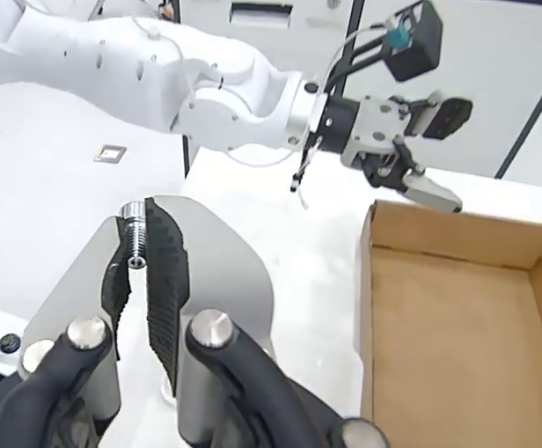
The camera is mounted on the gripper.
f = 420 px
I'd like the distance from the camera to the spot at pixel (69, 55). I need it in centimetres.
Roughly 40.4 cm.

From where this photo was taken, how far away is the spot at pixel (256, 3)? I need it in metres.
Approximately 0.859 m.

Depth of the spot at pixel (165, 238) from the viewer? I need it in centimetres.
Looks like 11.3 cm.

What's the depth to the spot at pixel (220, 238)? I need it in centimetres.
About 10.9 cm.

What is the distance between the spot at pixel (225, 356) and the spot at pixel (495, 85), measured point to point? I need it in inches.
Just about 37.0 in.

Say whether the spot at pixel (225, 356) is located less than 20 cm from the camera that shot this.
yes

